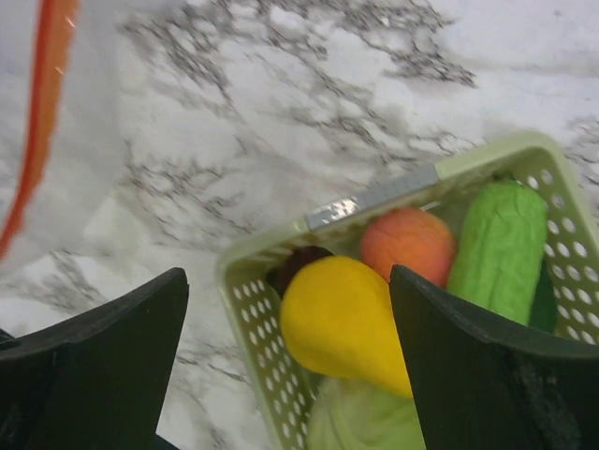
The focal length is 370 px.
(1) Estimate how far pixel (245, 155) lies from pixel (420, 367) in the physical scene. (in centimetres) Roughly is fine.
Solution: 24
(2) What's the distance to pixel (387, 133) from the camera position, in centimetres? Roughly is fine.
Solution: 30
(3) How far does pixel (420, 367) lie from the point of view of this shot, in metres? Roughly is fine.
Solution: 0.11
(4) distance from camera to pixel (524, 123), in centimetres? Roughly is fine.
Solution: 28
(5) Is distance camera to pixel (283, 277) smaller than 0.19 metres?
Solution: no
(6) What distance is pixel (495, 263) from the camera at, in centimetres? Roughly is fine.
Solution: 19
